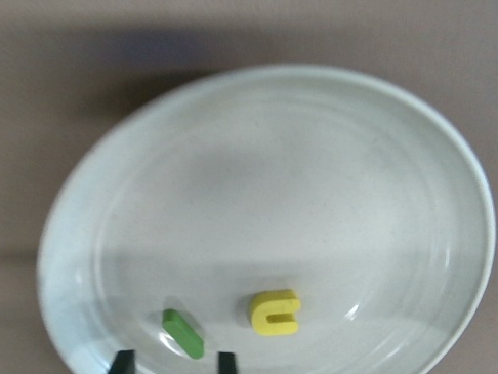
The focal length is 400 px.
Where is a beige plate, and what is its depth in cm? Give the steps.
Pixel: (334, 189)
Edge pixels: (38, 283), (494, 215)
Size in the image = √((494 - 38)² + (283 - 215)²) = 461 px
Real size ≈ 19.0 cm
Distance from the camera = focal length · real size / size in the image = 400 · 19.0 / 461 = 16.5 cm
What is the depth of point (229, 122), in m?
0.15
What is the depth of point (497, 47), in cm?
15.1
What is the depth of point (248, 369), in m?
0.22
